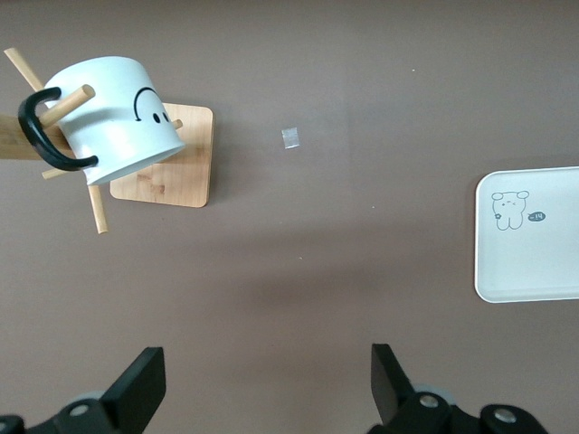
1. Seen from the camera, is the motion left or right when the hand shifts sideways from where the black handle is to where the white mug is?
right
2. If this photo were flipped top-to-bottom, which side of the black handle would the white mug be on: right or left?
right
